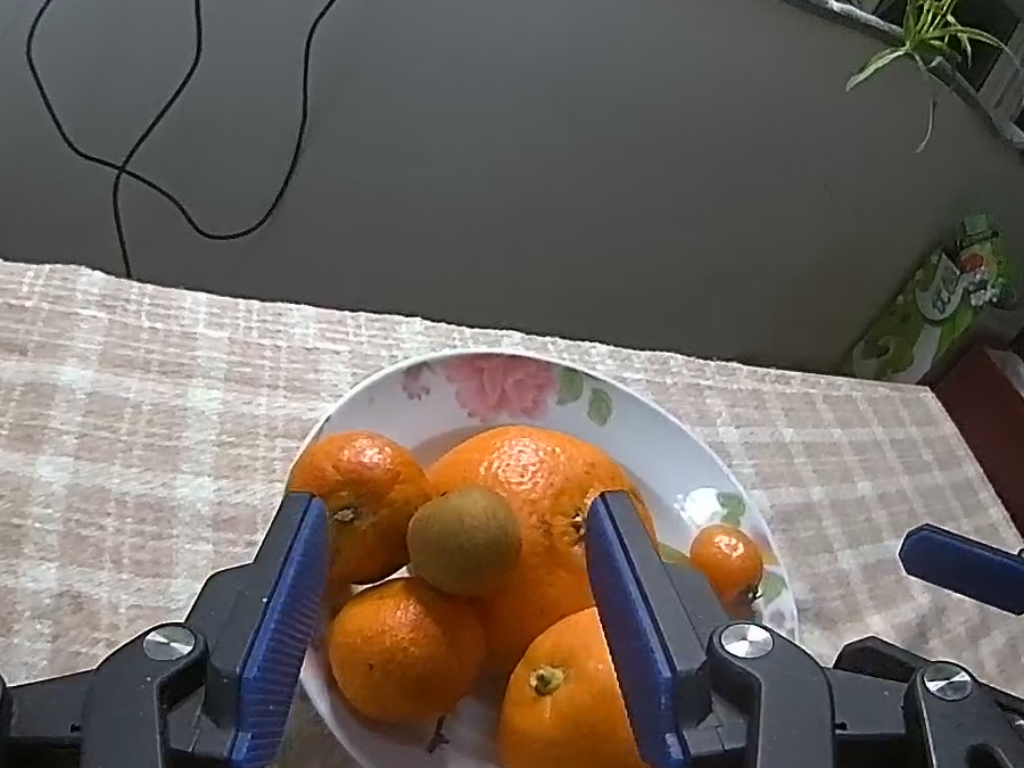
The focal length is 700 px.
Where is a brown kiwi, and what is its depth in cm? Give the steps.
Pixel: (468, 535)
Edge pixels: (407, 541), (521, 541)
Size in pixels = 521 - 407 = 114 px
Actual size ≈ 2.6 cm
Distance from the camera = focal length * actual size / size in pixels = 700 * 2.6 / 114 = 16.0 cm
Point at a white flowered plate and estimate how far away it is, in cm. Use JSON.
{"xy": [436, 401], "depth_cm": 24.1}
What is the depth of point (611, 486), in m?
0.189
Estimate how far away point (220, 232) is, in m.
0.565
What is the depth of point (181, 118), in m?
0.476
